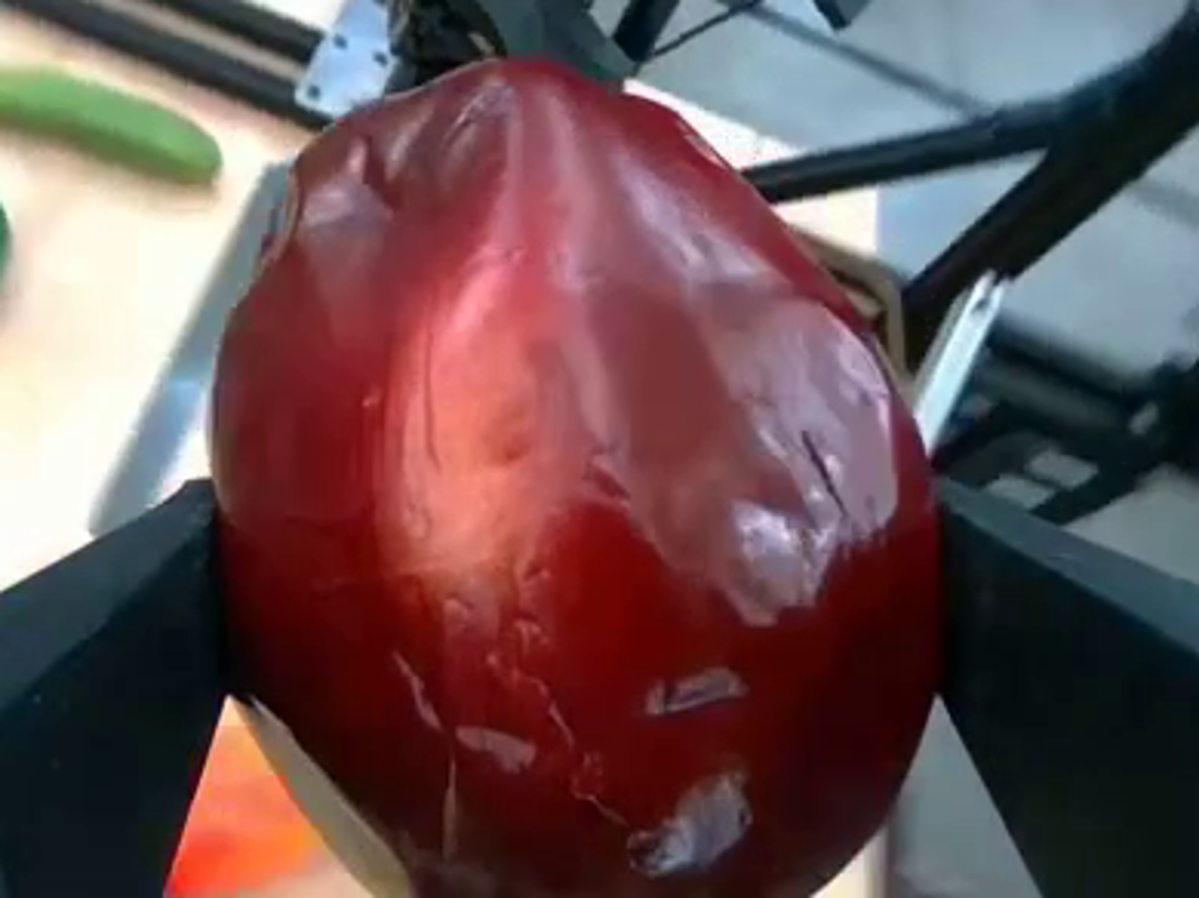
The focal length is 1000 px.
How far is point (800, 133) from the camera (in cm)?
223.7
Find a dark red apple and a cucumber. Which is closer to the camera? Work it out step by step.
Dark red apple: at (576, 493), depth ≈ 7.7 cm
Cucumber: at (47, 103), depth ≈ 56.9 cm
Compare the depths: 7.7 < 56.9
Closer: dark red apple
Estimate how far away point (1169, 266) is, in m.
2.420
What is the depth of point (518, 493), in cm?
7.7
